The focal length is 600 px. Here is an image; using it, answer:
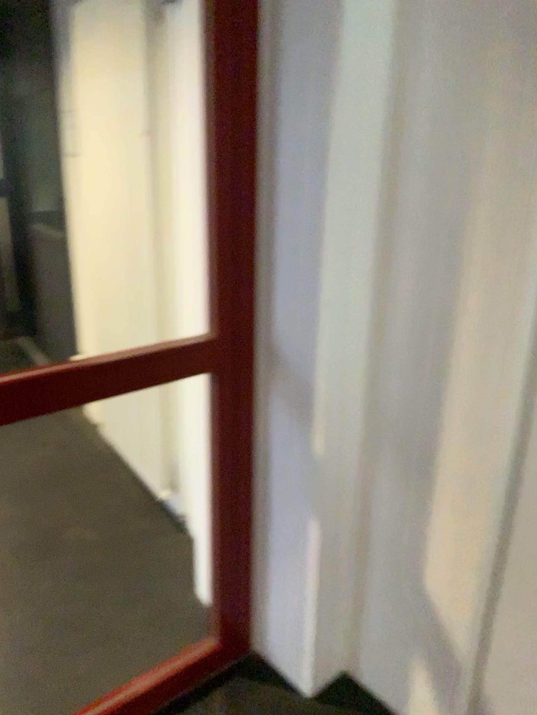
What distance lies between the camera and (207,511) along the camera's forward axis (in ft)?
5.79

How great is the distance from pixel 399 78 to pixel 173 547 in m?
1.95

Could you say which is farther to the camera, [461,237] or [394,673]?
[394,673]

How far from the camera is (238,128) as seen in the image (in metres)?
1.46

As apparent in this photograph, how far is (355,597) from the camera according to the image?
1.79m

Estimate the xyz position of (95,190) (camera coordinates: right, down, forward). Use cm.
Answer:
(-72, -67, 253)

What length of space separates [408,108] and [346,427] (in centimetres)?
81

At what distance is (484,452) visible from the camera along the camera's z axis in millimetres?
1355

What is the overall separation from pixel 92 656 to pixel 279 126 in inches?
67.8

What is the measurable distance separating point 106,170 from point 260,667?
1.89 meters

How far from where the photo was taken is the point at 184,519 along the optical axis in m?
2.53

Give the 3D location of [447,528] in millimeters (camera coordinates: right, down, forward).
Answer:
(436, 432, 1464)

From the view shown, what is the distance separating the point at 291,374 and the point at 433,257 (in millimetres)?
461

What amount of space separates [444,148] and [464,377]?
50cm

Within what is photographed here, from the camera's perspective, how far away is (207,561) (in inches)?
71.3

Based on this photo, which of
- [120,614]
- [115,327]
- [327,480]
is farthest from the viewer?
[115,327]

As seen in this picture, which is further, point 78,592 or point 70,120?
point 70,120

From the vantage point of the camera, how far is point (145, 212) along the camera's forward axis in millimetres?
2215

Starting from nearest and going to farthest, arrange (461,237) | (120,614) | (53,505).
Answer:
(461,237) → (120,614) → (53,505)

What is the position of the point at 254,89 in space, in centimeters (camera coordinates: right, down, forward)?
(-3, -63, 146)

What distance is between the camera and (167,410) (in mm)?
2340

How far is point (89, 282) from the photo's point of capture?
109 inches

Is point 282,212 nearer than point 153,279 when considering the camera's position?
Yes
